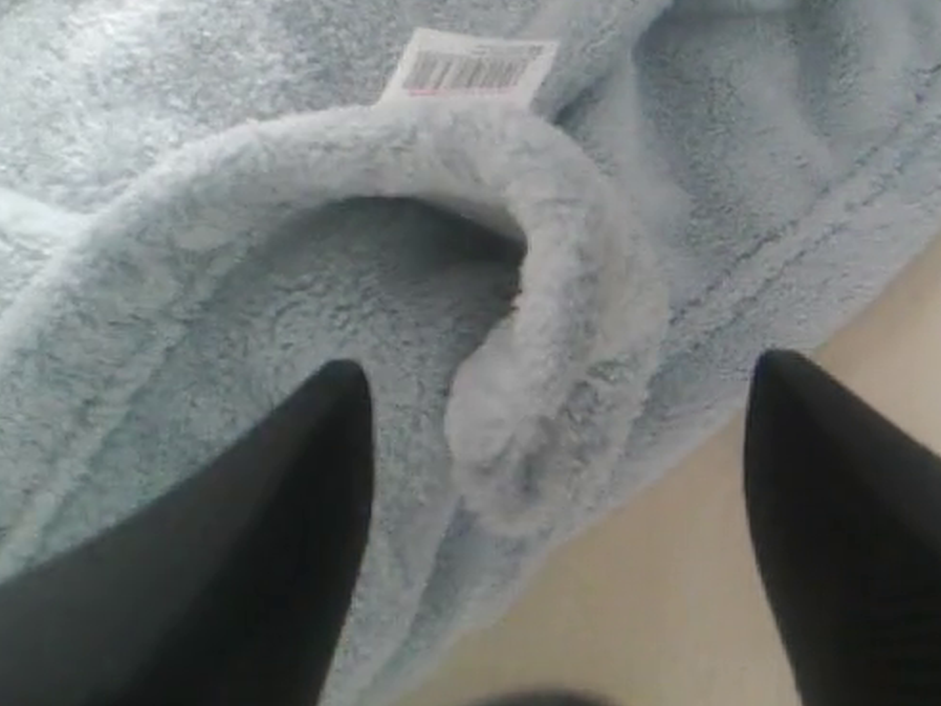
Q1. hand lined up w/ the small sewn-in label to within 0.7 inches? Return a boolean.
A1. False

Q2. Which direction and how far sideways to align the fingertips with the towel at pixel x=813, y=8 in inches? Leave out the unit. Use signs: + is right.
A2. 2.2

Q3. In the wrist cam view, is the towel up or down from where the gripper points, and by how much in inches? Leave out the unit. Positive means up.
A3. 1.6

Q4. Along the gripper's pointing direction, would the towel lie beyond a 6.9 inches advance? Return a boolean.
A4. False

Q5. Robot, how far forward along the tool axis is the small sewn-in label from your fingertips in inches? Leave out the unit.
A5. 3.6

